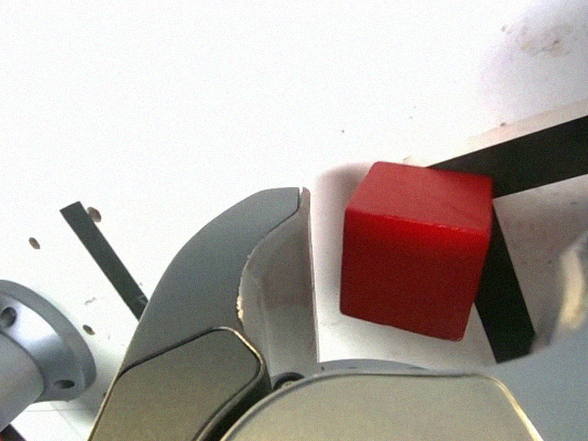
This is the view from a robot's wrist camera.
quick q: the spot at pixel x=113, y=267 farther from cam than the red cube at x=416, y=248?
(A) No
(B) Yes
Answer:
(B) Yes
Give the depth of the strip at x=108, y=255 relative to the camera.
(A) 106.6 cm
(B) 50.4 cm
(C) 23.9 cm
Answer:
(C) 23.9 cm
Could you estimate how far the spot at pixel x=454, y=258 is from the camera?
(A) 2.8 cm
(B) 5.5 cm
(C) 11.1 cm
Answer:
(C) 11.1 cm
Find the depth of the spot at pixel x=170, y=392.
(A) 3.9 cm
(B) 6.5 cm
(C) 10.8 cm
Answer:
(B) 6.5 cm
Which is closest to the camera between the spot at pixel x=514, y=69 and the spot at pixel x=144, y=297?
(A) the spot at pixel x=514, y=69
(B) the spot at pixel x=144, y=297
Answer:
(A) the spot at pixel x=514, y=69
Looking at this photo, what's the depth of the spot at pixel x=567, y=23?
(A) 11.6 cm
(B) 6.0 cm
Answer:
(A) 11.6 cm
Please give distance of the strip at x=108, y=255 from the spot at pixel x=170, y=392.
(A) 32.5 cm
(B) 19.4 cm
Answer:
(B) 19.4 cm
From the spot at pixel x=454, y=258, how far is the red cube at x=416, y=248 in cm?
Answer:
1.0 cm
